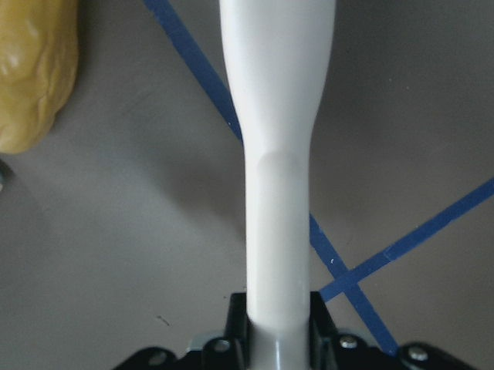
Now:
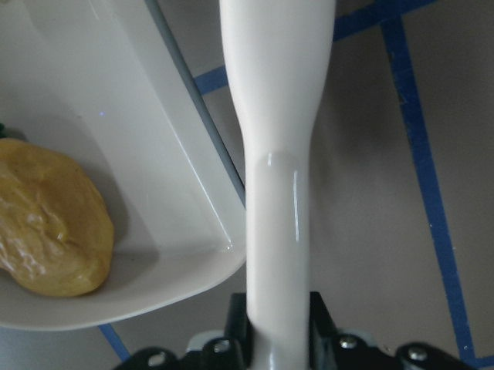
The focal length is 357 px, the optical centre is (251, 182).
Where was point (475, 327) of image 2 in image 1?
[334, 235]
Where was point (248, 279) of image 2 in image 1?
moved
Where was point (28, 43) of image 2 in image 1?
out of view
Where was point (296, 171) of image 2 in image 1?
moved
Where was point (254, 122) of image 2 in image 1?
moved
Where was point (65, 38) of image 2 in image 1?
out of view
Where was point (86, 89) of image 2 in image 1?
out of view
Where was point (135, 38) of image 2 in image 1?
out of view
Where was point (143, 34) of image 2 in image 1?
out of view
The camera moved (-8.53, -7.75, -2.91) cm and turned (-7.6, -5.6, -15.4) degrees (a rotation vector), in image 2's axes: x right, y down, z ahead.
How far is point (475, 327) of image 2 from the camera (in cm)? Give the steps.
In image 1: (334, 235)
Lens distortion: small
Corrected for the turn = (334, 235) rotated by (7.6, 5.6, 15.4) degrees = (359, 214)
Disparity in x = 359 - 475 = -116 px
Pixels from centre = 359 - 251 = 108 px
Depth = (focal length · move right - pixels from centre · move ahead) / disparity = (357 · (-8.53) - 108 · (-2.91)) / (-116) = (-3045.21 - (-314.28)) / (-116) = -2730.93 / (-116) = 23.5 cm
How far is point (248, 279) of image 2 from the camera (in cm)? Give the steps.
In image 1: it moved, so can't triangulate
Depth ≈ 13.3 cm
